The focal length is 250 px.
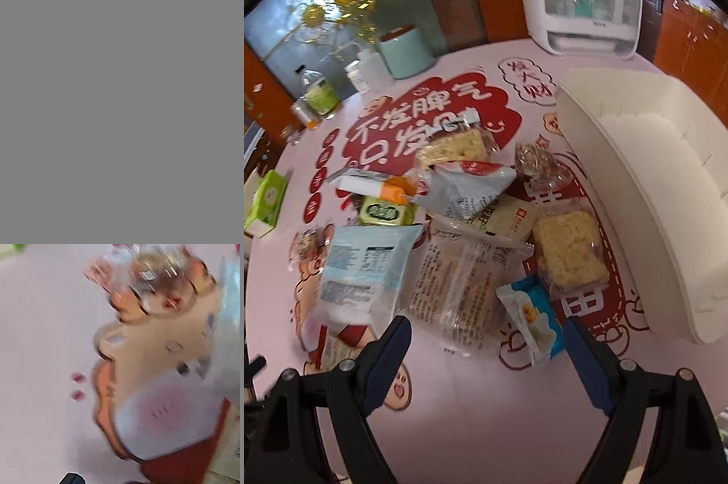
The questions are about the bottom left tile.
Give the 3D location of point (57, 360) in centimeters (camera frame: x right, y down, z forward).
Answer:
(-5.3, -0.4, 20.8)

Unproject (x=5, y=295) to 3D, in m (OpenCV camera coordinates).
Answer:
(-0.134, -0.080, 0.261)

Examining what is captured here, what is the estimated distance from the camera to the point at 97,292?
0.232m

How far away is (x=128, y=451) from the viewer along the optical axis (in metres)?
0.166

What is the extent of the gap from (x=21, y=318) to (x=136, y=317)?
0.382 feet

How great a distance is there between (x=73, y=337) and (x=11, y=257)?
183 millimetres

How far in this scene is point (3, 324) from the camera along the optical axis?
0.794ft

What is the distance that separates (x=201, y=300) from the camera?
20.8 cm

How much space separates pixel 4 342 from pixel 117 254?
142 mm

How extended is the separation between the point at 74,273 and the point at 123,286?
0.200 ft

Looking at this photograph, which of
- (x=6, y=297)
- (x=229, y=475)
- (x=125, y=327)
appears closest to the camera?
(x=229, y=475)

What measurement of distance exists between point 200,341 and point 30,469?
6.54 inches

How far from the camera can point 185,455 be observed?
157 millimetres

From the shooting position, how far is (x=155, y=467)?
15.7 cm

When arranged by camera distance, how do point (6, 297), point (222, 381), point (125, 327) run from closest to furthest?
point (222, 381) → point (125, 327) → point (6, 297)

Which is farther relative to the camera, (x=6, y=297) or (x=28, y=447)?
(x=6, y=297)

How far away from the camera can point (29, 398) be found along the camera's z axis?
0.199 metres

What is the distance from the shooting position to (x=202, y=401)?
0.559ft

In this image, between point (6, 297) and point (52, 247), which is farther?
point (52, 247)

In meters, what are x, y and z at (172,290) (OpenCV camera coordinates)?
(0.044, -0.067, 0.218)

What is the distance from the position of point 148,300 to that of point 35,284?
0.425ft

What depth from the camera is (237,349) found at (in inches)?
6.08
